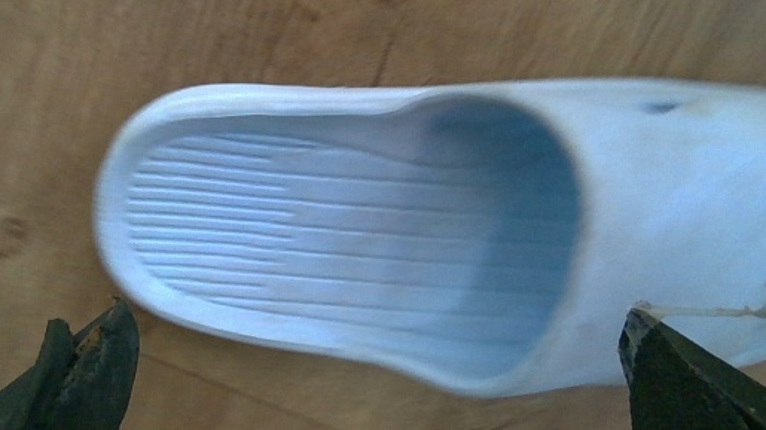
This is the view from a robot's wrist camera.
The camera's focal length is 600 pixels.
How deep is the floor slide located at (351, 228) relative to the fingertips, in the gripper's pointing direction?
About 84 mm along the axis.
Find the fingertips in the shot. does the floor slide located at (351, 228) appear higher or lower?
In the shot, the floor slide located at (351, 228) appears higher than the fingertips.
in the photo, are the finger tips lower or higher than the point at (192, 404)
In the photo, the finger tips appear higher than the point at (192, 404).
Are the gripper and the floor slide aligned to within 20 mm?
no
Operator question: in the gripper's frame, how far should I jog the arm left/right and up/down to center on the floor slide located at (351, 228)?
Move the gripper 1 mm to the right and 35 mm down.
